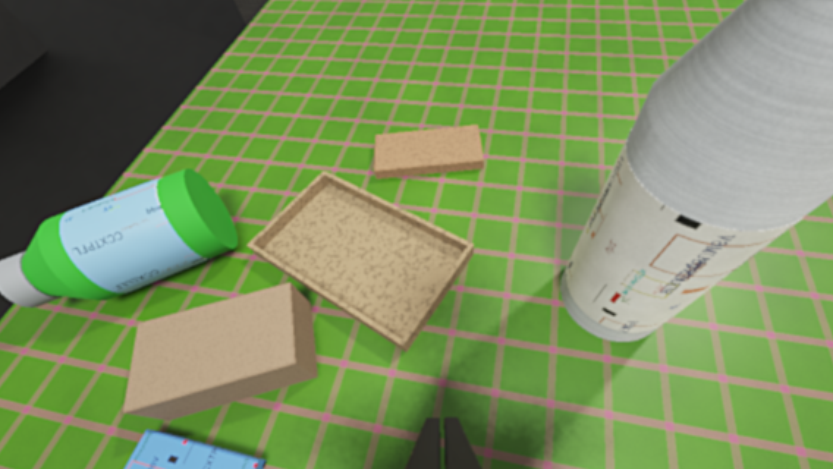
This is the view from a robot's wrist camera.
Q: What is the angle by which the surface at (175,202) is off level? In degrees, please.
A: 26
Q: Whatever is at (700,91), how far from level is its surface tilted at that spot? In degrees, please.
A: 66
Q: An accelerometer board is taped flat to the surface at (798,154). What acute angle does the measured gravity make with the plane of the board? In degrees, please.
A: 24
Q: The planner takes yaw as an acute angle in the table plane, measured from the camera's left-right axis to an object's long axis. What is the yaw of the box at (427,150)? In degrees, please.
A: 2
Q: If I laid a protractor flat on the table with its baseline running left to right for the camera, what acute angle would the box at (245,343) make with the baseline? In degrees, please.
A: 13
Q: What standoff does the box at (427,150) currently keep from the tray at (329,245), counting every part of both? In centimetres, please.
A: 1.9
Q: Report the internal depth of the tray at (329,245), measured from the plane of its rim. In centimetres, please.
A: 0.9
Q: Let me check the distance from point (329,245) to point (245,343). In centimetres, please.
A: 8.0
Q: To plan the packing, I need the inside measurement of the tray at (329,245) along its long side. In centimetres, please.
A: 11.6
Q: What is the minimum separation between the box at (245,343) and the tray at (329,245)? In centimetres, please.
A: 0.7
